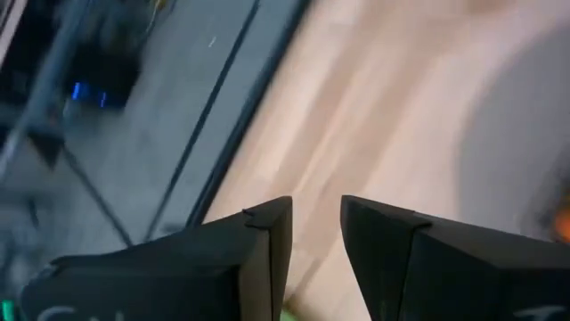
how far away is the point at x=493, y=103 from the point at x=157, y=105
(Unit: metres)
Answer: It's about 1.988 metres.
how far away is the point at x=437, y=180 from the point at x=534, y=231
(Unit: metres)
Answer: It's about 0.100 metres.
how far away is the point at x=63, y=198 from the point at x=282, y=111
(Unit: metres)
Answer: It's about 2.810 metres.
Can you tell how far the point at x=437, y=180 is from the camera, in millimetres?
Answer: The camera is 341 millimetres from the point at x=437, y=180.
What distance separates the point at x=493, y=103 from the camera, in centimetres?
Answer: The point at x=493, y=103 sits about 32.2 centimetres away.
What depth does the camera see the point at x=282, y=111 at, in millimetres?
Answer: Somewhere near 487 millimetres.
